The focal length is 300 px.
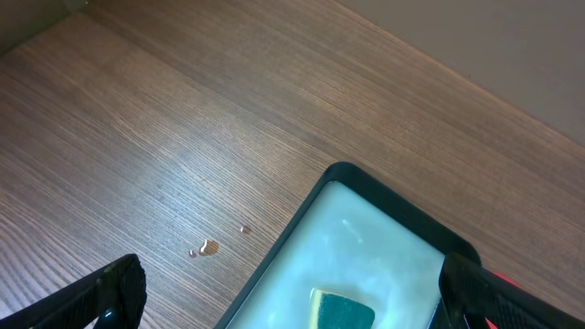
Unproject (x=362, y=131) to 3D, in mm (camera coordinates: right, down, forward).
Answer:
(92, -45, 394)

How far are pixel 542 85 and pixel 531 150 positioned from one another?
91 millimetres

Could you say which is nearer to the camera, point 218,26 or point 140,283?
point 140,283

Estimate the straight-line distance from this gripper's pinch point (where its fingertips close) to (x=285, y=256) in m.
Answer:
0.224

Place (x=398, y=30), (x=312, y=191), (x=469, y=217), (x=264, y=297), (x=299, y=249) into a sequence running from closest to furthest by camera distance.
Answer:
(x=264, y=297), (x=299, y=249), (x=312, y=191), (x=469, y=217), (x=398, y=30)

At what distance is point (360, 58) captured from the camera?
1.466 feet

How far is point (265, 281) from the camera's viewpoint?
0.297m

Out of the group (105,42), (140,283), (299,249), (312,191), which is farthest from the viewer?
(105,42)

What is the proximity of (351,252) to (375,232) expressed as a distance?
3.7cm

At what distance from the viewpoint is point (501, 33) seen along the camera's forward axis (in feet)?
1.291

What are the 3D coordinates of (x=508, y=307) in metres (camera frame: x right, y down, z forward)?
(0.048, 0.032, 0.066)

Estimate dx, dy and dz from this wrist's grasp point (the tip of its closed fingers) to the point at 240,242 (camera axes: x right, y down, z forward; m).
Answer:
(-0.054, 0.047, 0.216)

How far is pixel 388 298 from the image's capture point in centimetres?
30.7

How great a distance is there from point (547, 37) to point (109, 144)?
54.6cm

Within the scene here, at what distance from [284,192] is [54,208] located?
0.779 ft

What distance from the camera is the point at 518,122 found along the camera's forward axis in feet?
1.443

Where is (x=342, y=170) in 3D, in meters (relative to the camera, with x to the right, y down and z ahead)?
(0.055, 0.006, 0.334)

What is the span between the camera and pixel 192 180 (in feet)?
1.086

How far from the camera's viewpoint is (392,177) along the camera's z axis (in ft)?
1.217

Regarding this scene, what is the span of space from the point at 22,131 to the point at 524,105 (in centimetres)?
66.6

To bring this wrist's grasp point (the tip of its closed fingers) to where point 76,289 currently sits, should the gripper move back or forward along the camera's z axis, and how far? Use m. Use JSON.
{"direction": "back", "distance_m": 0.026}

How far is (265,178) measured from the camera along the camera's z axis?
34.6 centimetres

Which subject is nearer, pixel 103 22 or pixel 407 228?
pixel 407 228

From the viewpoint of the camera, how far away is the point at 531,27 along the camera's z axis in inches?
14.57

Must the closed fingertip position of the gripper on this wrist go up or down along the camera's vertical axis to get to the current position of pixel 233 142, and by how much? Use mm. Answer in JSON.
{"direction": "up", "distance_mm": 62}

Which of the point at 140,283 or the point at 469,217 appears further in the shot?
the point at 469,217

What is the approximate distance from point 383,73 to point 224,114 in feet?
0.798
